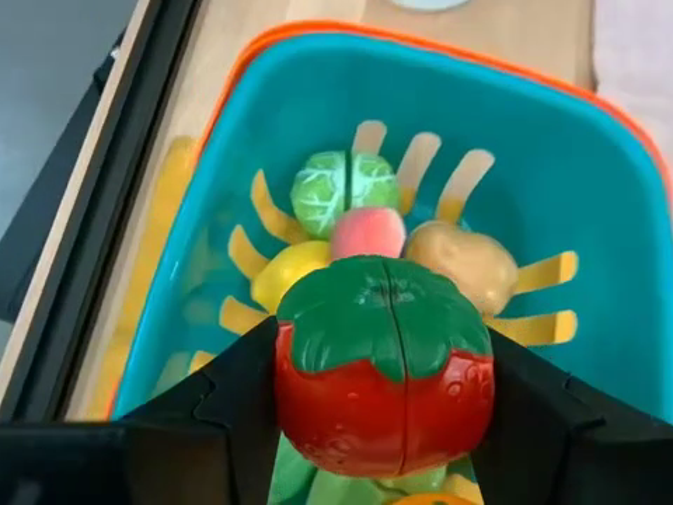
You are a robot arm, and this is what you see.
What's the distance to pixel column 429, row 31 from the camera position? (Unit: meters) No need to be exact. It's roughly 0.29 m from the lens.
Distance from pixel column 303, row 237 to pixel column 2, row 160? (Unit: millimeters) Around 1237 mm.
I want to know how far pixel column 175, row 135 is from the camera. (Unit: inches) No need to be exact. It's roughly 10 in from the lens.
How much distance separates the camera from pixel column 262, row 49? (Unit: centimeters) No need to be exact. 16 cm, roughly.
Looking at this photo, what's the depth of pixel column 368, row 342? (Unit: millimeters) Depth: 76 mm.
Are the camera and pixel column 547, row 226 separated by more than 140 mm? yep
